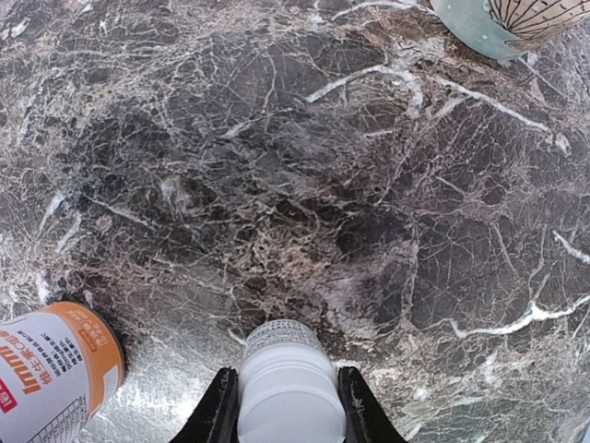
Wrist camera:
depth of point 220,407
Reply in plain English.
Close to 6.7 cm.
Check whether the distance from the camera to point 408,147 exceeds 5.8 cm. Yes or no?
Yes.
Estimate the distance from the camera to point 549,329. Reply in plain English.
Maybe 13.6 cm.
Not the pixel distance, the real one: how far is point 530,246 from point 555,143? Reply in plain English.
About 6.7 cm.
Which is nearest the camera out of point 347,215 and point 286,365? Reply in plain English.
That would be point 286,365.
Quick one: depth of point 530,246? Reply in plain English.
Depth: 13.5 cm.
dist point 549,329 to point 286,365? Reply in plain English.
Somewhere around 16.9 cm.
